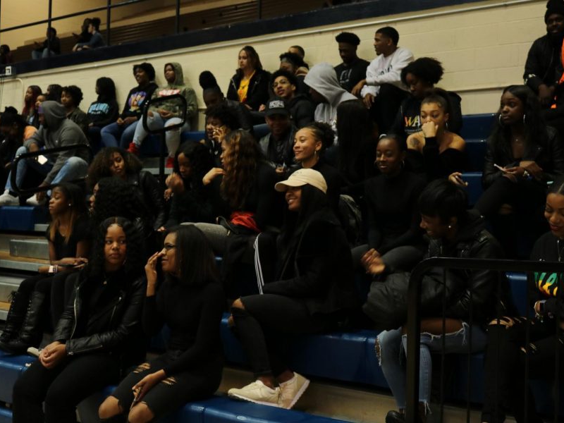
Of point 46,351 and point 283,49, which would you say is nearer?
point 46,351

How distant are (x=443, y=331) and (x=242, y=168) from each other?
2.19 meters

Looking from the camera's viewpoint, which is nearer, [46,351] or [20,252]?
[46,351]

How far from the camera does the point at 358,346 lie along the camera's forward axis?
3856 millimetres

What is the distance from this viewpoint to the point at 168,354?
4.03m

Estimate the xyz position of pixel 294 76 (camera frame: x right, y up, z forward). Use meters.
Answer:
(0.11, 1.18, 6.69)

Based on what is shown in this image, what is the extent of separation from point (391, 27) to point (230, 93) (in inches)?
68.9

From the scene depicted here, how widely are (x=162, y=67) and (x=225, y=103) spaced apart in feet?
11.1

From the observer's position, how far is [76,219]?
5.40 metres

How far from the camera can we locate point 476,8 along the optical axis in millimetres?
6779

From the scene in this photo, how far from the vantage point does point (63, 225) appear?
5451 mm

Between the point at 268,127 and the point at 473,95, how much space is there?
6.17 ft

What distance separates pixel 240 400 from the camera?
151 inches

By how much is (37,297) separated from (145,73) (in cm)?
431

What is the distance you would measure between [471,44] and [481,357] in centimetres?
410

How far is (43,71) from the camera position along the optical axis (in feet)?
34.8

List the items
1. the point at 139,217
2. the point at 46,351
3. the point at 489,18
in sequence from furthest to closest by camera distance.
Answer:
the point at 489,18, the point at 139,217, the point at 46,351

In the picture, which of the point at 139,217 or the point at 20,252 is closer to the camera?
the point at 139,217

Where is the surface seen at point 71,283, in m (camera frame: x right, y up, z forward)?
(-1.28, -0.44, 4.67)

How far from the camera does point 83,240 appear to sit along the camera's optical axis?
5242 mm

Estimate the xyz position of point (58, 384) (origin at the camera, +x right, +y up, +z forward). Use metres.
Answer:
(-1.21, -0.93, 4.13)

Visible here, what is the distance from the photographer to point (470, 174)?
4912 millimetres

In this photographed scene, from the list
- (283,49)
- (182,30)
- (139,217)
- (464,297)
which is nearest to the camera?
(464,297)
